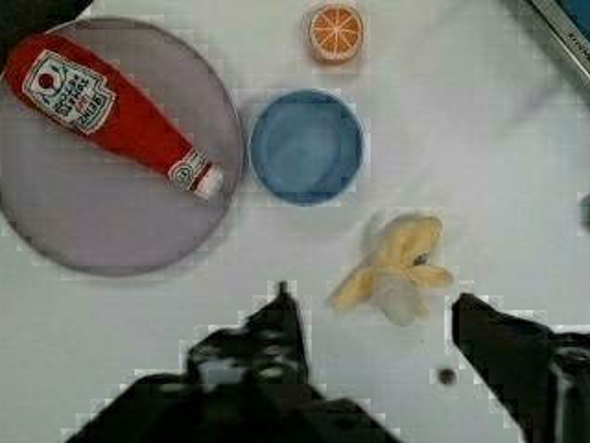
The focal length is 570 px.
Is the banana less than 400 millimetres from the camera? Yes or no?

No

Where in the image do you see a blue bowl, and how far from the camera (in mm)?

306,144, 551 millimetres

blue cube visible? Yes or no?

No

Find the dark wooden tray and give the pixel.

I can't spot any dark wooden tray.

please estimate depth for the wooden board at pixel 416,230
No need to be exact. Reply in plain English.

This photo doesn't show any wooden board.

